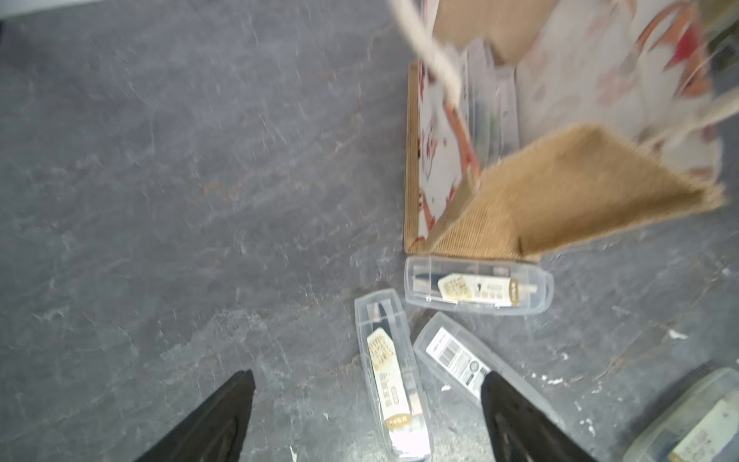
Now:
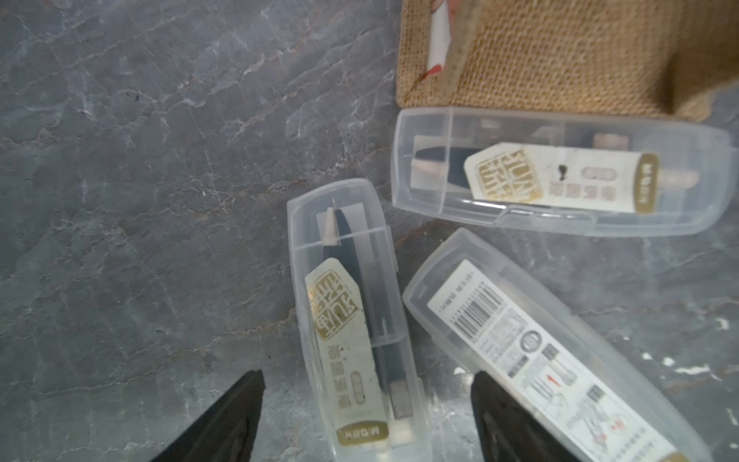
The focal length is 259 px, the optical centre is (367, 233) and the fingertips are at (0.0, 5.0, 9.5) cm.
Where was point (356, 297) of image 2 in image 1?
[392, 347]
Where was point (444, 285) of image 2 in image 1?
[433, 340]
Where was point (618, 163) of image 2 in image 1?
[502, 282]
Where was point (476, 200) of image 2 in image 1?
[444, 299]
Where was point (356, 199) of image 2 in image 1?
[388, 298]
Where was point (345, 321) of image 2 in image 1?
[387, 360]
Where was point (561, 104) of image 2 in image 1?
[477, 255]
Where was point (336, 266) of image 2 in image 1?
[382, 332]
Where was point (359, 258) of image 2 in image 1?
[390, 328]
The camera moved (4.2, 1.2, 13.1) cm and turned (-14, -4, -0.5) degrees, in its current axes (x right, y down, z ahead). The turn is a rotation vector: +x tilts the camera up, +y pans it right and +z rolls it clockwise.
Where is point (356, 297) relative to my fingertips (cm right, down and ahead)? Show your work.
Same point in image 1: (392, 347)
Lens distortion: small
Corrected for the turn = (392, 347) rotated by (14, 4, 0.5) degrees = (407, 278)
Disparity in x = 407 - 356 = 51 px
Pixels from centre = 407 - 367 = 40 px
Depth = (focal length * move right - pixels from centre * move ahead) / disparity = (259 * 4.2 - 40 * 13.1) / 51 = (1087.8 - 524) / 51 = 563.8 / 51 = 11.1 cm
Right of the camera = (x - centre x) * depth / focal length = (356 - 367) * 11.1 / 259 = -0.5 cm
Down from the camera = (y - centre y) * depth / focal length = (297 - 233) * 11.1 / 259 = 2.7 cm
Offset = (right, down, depth) - fingertips = (-0.5, 2.7, 11.1) - (0.0, 5.0, 9.5) = (-0.5, -2.3, 1.6) cm
Is that point where the fingertips would close? no
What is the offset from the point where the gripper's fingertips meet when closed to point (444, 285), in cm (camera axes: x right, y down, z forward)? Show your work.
Same point in image 1: (433, 340)
Lens distortion: small, but non-square pixels can throw off triangulation
Depth by eye: about 10.5 cm
Right of the camera = (x - centre x) * depth / focal length = (444 - 367) * 10.5 / 259 = 3.1 cm
Down from the camera = (y - centre y) * depth / focal length = (285 - 233) * 10.5 / 259 = 2.1 cm
Offset = (right, down, depth) - fingertips = (3.1, 2.1, 10.5) - (0.0, 5.0, 9.5) = (3.1, -2.9, 1.0) cm
Is that point where the fingertips would close? no
